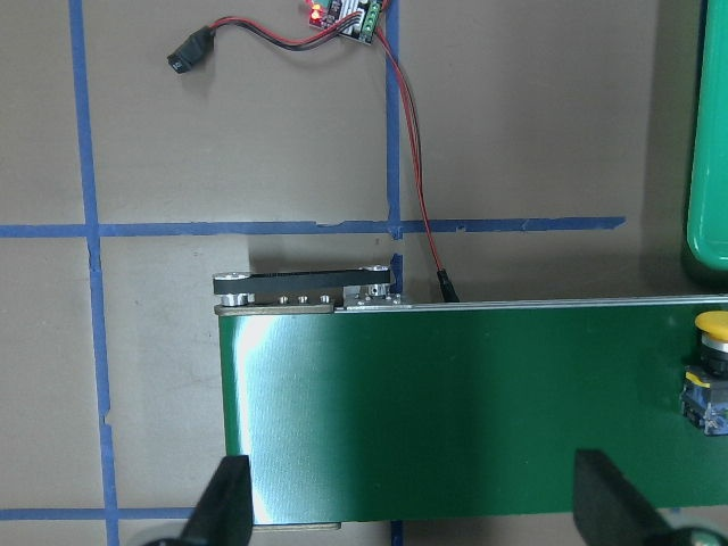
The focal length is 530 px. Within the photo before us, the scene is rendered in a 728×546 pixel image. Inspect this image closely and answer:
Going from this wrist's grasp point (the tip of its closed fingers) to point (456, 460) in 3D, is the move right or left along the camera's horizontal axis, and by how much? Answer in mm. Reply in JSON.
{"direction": "right", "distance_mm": 50}

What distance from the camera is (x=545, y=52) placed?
0.409m

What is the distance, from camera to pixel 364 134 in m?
0.414

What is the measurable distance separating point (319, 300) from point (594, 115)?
0.859ft

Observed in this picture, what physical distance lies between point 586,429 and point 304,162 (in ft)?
0.942

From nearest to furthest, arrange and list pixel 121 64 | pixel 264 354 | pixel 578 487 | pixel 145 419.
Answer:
pixel 578 487 → pixel 264 354 → pixel 121 64 → pixel 145 419

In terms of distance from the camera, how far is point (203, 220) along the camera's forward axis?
419mm

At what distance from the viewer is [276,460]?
36.5cm

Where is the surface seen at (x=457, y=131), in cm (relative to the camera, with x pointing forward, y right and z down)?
(41.5, 7.0, -11.1)

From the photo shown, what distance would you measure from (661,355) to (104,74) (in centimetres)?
45.9

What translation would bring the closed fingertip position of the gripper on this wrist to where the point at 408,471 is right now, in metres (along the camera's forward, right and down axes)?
(0.208, 0.016, 0.081)

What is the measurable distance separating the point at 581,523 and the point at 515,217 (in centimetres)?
31.1

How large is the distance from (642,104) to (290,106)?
27.7cm

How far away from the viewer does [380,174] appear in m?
0.418

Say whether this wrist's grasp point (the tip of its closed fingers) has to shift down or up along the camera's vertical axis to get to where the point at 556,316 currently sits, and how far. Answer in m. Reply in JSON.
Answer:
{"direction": "up", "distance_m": 0.028}

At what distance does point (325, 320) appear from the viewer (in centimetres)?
35.6

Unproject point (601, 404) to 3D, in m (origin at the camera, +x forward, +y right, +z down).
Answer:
(0.366, 0.162, 0.092)

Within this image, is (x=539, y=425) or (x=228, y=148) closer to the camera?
(x=539, y=425)

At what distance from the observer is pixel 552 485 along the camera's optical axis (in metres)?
0.372

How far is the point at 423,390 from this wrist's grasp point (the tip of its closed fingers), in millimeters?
205

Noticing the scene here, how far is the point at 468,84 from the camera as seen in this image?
0.411 metres

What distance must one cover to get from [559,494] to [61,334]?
0.403 metres

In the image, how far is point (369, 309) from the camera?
357 mm

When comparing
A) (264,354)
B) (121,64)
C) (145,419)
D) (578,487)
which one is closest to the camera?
(578,487)

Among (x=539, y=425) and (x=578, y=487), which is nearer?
(x=578, y=487)

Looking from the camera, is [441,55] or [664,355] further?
[441,55]

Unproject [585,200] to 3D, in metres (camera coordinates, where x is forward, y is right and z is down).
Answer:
(0.424, 0.174, -0.057)
